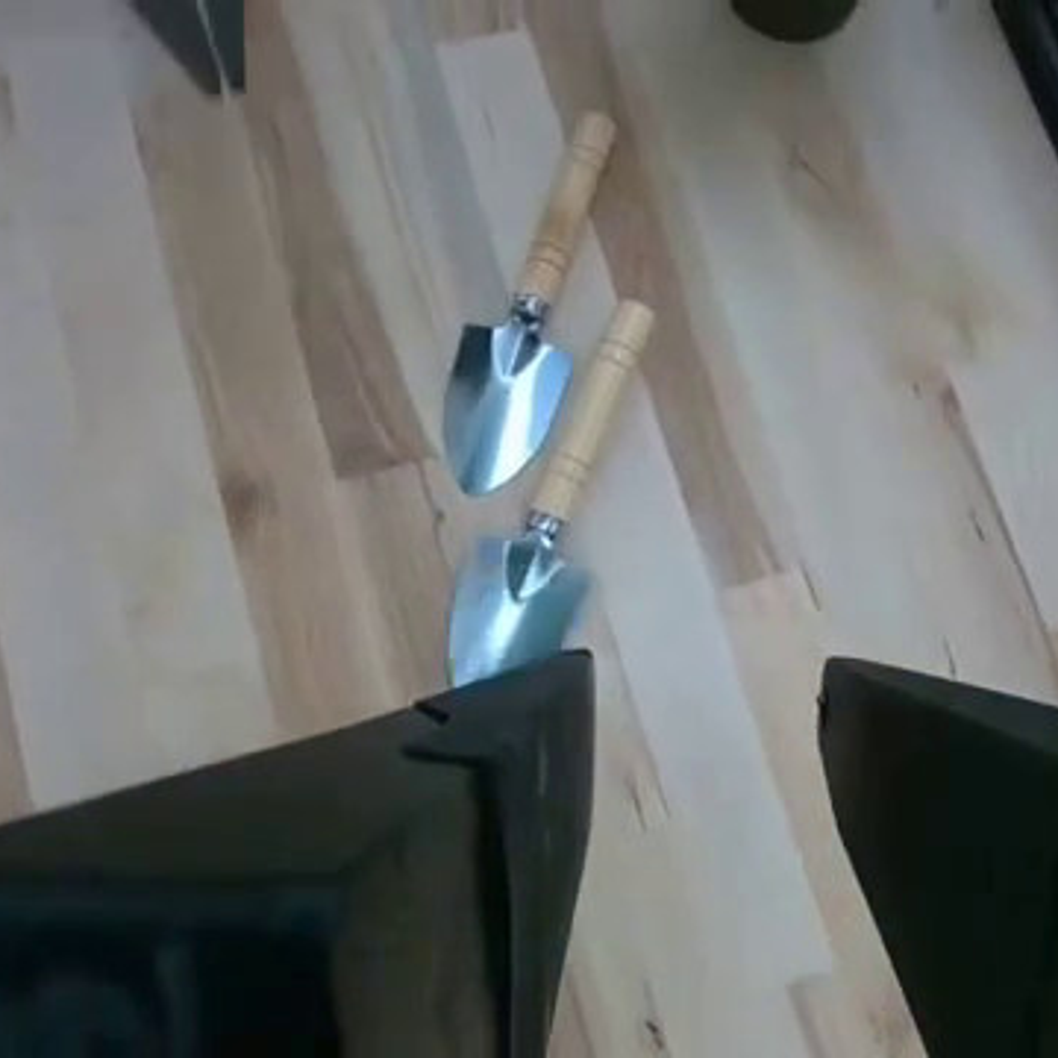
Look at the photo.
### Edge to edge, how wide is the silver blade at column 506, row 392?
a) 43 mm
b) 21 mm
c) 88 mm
a

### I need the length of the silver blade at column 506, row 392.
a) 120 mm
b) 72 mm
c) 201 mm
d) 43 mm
b

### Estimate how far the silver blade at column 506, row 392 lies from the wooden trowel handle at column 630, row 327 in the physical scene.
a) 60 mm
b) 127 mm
a

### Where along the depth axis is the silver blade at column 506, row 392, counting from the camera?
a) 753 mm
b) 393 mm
b

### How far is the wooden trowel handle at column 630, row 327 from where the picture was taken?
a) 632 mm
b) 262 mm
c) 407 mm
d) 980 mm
c

